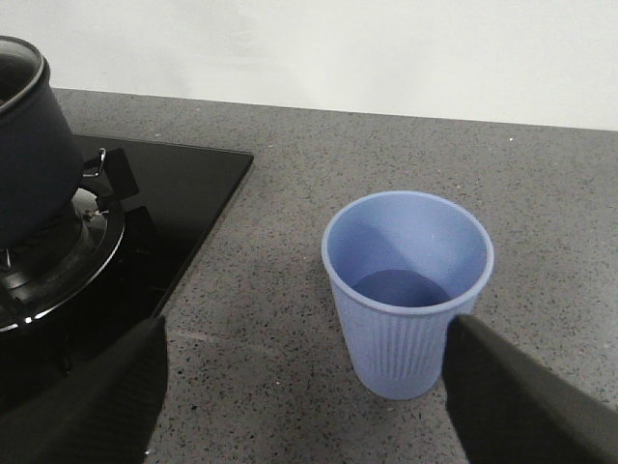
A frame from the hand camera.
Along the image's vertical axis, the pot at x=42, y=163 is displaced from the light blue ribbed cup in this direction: up.
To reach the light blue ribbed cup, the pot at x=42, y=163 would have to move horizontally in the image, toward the right.
